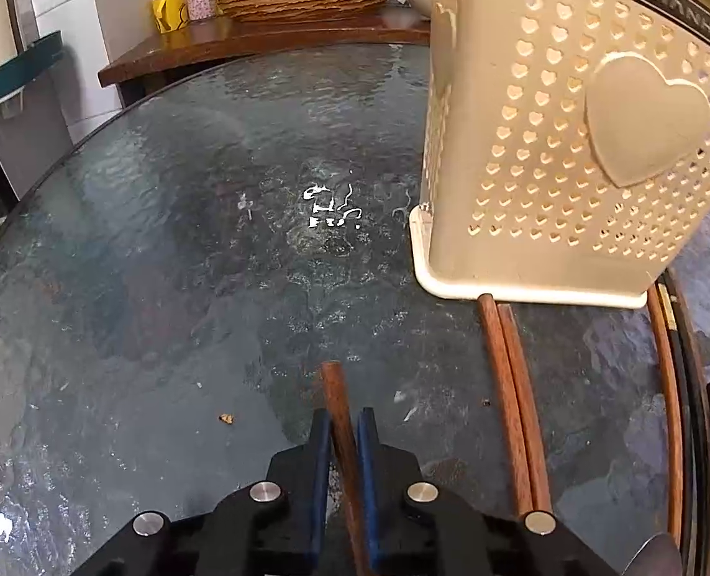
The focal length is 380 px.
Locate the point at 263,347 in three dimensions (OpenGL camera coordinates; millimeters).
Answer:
(-37, -24, -149)

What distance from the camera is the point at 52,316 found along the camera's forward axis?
6.18 inches

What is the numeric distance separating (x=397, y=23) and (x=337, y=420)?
718 millimetres

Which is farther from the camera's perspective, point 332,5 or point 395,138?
point 332,5

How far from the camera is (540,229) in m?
0.135

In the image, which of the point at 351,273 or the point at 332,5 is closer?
the point at 351,273

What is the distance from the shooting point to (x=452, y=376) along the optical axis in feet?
0.465

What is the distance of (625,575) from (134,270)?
264 millimetres

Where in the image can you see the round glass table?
(111, 289)

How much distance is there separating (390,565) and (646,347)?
17.2 centimetres

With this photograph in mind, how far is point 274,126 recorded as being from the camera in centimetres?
27.7

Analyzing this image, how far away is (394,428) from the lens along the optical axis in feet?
0.419

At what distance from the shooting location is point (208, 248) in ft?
0.610

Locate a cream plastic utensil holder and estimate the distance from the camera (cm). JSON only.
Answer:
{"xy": [583, 153], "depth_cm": 10.4}

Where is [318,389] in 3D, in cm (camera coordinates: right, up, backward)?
(-1.4, -3.8, -13.7)

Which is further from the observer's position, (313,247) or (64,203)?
(64,203)

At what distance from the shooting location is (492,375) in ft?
0.465

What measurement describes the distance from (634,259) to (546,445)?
95 mm

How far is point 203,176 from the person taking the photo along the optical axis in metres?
0.232

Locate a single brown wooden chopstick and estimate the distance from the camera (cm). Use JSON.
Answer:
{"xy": [333, 395], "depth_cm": 13.5}
